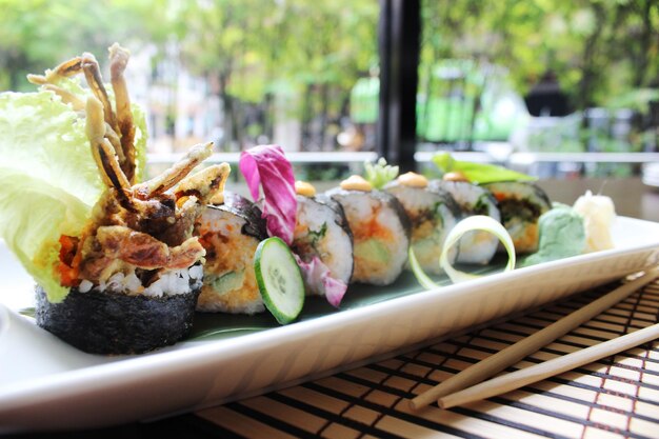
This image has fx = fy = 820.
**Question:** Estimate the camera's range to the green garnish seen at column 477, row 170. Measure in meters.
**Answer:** Somewhere near 0.456 meters.

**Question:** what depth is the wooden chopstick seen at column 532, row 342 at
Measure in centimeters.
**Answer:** About 27.6 centimeters.

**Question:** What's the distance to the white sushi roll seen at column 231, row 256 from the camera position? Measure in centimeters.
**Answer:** It's about 34.3 centimeters away.

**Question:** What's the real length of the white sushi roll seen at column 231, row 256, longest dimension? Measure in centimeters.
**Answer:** I make the white sushi roll seen at column 231, row 256 about 4.9 centimeters.

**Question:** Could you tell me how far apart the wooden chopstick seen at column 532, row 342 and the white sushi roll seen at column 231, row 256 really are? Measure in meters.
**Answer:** They're about 0.131 meters apart.

